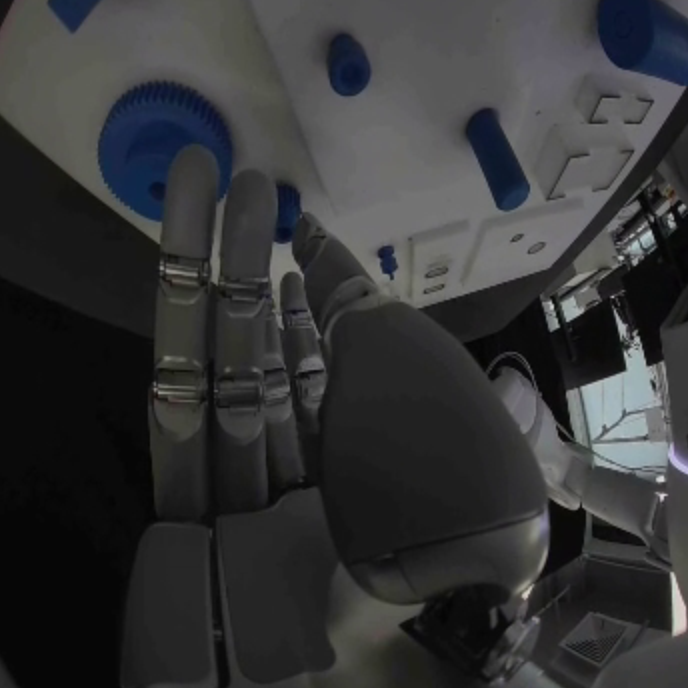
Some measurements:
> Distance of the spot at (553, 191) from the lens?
Estimated at 13.5 cm.
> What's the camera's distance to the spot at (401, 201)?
16.3 cm, roughly.
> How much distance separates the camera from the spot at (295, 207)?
I'd estimate 13.4 cm.
